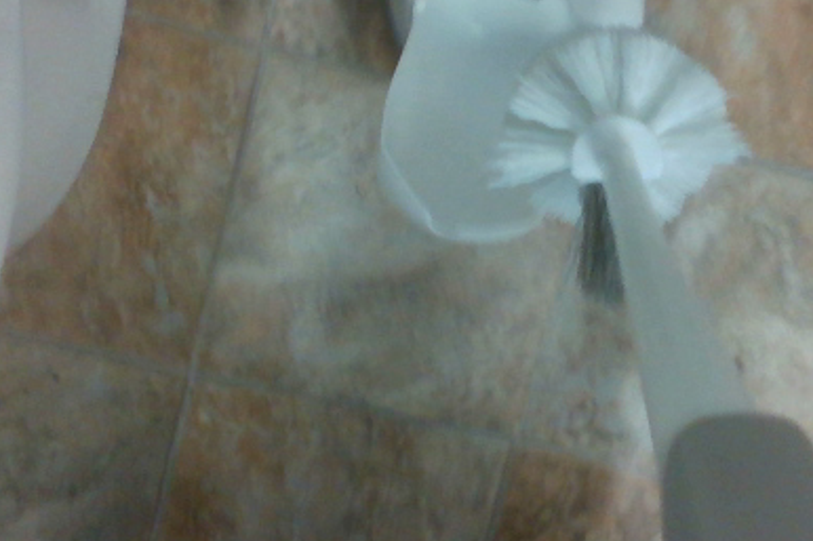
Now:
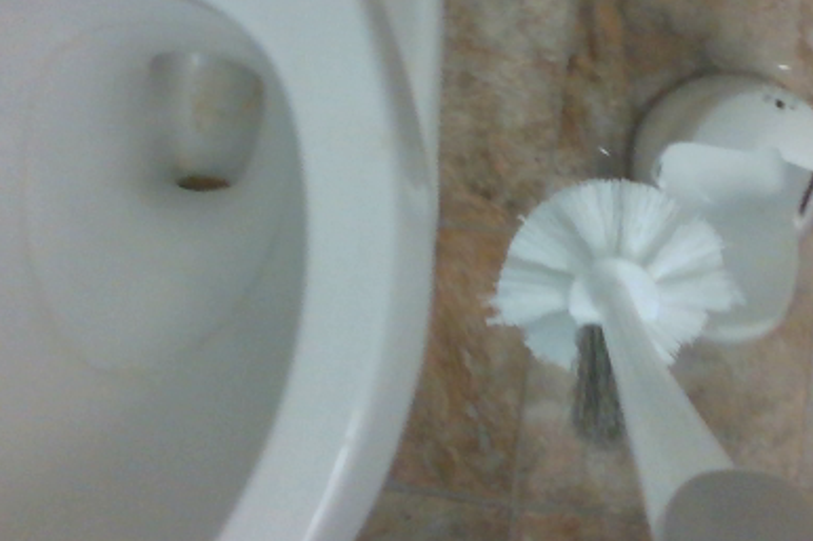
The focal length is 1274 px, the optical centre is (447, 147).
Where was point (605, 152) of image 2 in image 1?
out of view
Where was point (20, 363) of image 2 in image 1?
out of view
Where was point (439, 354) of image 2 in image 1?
[110, 184]
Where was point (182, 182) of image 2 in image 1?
out of view
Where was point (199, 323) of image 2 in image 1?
out of view
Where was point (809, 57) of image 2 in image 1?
out of view
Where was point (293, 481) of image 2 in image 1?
out of view
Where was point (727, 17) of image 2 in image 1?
out of view
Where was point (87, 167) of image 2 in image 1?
out of view
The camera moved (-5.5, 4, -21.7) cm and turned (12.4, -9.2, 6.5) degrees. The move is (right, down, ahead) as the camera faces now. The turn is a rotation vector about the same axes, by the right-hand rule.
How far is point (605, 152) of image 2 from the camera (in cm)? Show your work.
In image 1: out of view, so can't triangulate
Depth ≈ 92.4 cm
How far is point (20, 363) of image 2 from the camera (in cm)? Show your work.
In image 1: out of view, so can't triangulate
Depth ≈ 73.4 cm
